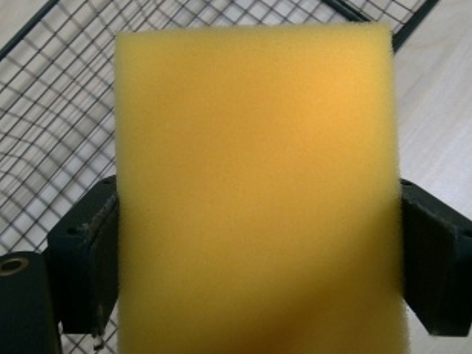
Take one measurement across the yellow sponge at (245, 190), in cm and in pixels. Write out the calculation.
Actual size ≈ 6.3 cm
Edge pixels: (118, 193), (399, 188)
Size in pixels = √((399 - 118)² + (193 - 188)²) = 281 px
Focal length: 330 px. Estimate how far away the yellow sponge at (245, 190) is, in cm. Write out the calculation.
Depth = focal length × actual size / size in pixels = 330 × 6.3 / 281 = 7.4 cm
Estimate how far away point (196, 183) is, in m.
0.072
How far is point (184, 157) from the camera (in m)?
0.072
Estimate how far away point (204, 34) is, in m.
0.072
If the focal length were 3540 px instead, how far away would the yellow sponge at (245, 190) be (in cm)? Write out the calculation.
Depth = focal length × actual size / size in pixels = 3540 × 6.3 / 281 = 79.4 cm
